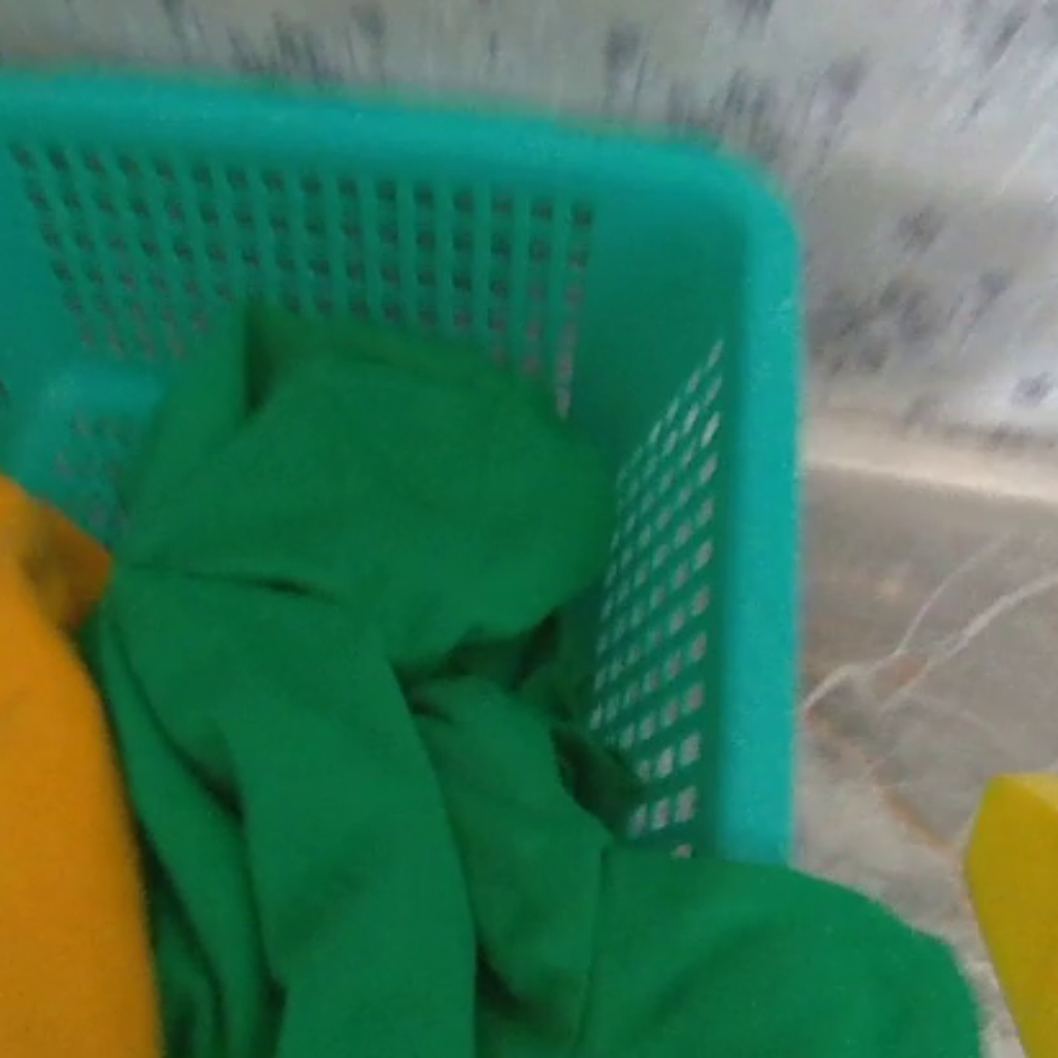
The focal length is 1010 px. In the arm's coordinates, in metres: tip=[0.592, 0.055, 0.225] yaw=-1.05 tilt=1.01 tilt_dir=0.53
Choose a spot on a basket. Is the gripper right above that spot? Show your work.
Basket: at (394, 114)
Spot straight below the gripper: (483, 951)
Gap right in the image ≈ -0.021 m
Gap up in the image ≈ 0.194 m
Image right, in the arm's axes = (cos(yaw), sin(yaw)) = (cos(-1.05), sin(-1.05)) = (0.498, -0.867)
Image up, in the arm's axes = (-sin(yaw), cos(yaw)) = (0.867, 0.498)
Move = gap right × image right + gap up × image up = -0.021 × (0.498, -0.867) + 0.194 × (0.867, 0.498) = (0.158, 0.115) m
Goal = tip + move = (0.592, 0.055) + (0.158, 0.115) = (0.750, 0.170) m
Length of the move = √(0.158² + 0.115²) = 0.195 m
Lined up (within 0.02 m)? 0.195 ≥ 0.02, so no
